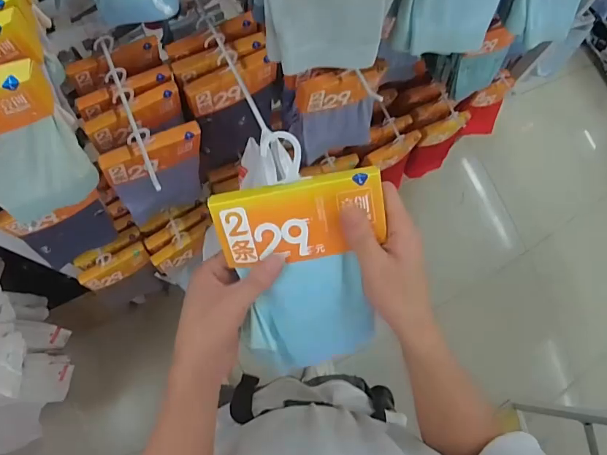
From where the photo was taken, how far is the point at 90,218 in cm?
59.3

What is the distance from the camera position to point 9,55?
0.285m

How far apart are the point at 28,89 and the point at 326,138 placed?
0.505 metres

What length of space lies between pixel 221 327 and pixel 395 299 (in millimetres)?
146

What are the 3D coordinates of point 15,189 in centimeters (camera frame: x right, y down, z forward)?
(-28.3, -4.1, 37.9)

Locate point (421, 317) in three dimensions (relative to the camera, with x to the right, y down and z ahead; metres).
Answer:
(0.102, 0.074, 0.367)

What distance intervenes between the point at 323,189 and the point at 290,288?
0.090 metres

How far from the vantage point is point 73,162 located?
0.381m

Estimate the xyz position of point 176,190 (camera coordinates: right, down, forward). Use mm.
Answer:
(-187, -57, 647)

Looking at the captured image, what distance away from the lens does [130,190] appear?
61.7 cm

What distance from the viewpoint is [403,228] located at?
1.170 feet

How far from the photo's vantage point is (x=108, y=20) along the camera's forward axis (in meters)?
0.498

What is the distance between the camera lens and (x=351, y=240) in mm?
347

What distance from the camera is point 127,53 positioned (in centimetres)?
58.1

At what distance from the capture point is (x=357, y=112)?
2.302 feet
